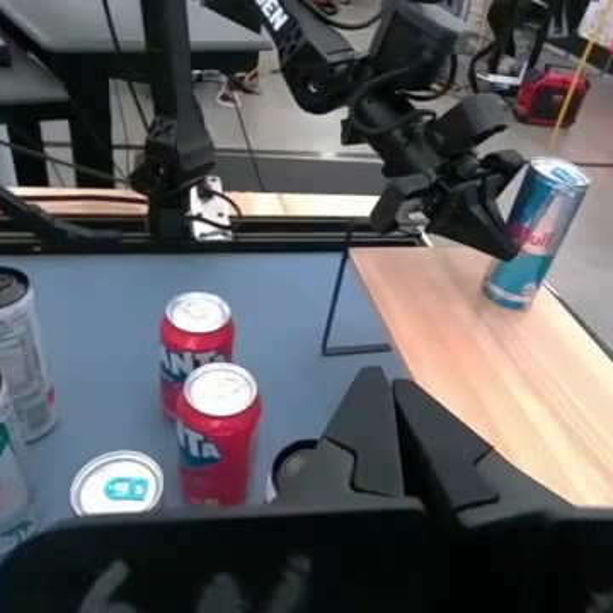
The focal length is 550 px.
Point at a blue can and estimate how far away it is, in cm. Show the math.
Position in the image: (554, 179)
Edges: (497, 303), (565, 161)
Span in pixels = √((565 - 497)² + (303 - 161)²) = 157 px
Physical span ≈ 14.1 cm
Distance from the camera = focal length · physical span / span in pixels = 550 · 14.1 / 157 = 49.4 cm
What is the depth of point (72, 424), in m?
0.517
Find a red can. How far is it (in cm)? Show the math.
Position in the image: (222, 399)
Edges: (177, 434), (256, 434)
Span in pixels = 256 - 177 = 79 px
Physical span ≈ 5.9 cm
Distance from the camera = focal length · physical span / span in pixels = 550 · 5.9 / 79 = 41.1 cm
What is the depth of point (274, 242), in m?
0.800
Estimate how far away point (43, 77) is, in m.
1.005
